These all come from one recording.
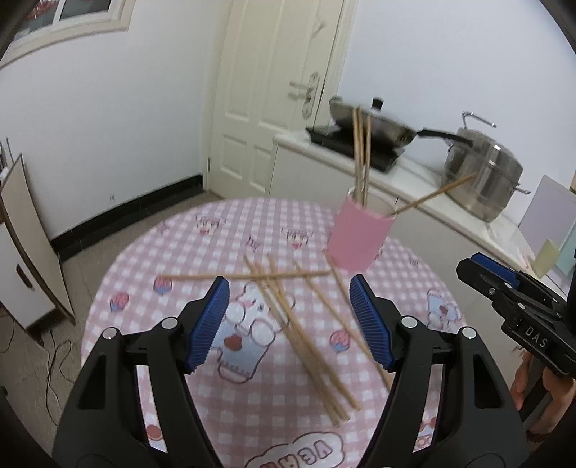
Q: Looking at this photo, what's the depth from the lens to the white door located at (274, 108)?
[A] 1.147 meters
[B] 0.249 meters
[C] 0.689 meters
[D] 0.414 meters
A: [A]
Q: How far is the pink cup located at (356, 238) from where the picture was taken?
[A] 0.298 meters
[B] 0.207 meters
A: [A]
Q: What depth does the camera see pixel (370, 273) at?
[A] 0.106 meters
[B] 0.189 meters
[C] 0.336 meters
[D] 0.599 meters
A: [C]
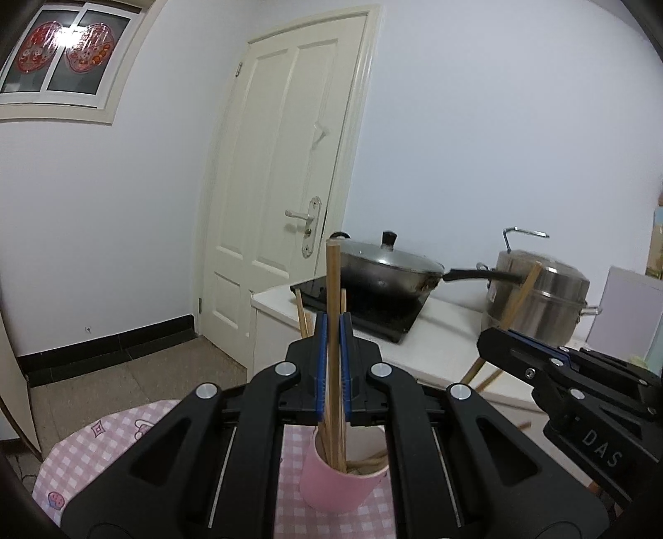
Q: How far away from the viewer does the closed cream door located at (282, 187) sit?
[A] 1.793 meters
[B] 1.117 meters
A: [B]
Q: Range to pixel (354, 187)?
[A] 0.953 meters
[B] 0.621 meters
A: [A]
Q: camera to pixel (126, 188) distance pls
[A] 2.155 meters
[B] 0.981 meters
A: [B]
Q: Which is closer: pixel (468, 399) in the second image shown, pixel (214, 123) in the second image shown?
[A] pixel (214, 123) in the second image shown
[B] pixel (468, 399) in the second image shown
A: [B]
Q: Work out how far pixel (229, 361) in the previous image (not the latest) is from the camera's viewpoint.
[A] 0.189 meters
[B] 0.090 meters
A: [A]
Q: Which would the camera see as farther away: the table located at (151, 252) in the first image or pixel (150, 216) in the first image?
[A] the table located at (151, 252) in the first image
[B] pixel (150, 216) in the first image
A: [B]
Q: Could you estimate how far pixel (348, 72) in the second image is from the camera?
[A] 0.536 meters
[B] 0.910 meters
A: [B]
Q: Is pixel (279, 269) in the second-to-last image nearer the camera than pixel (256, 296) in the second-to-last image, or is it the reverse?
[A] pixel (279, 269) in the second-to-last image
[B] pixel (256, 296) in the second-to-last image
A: [B]
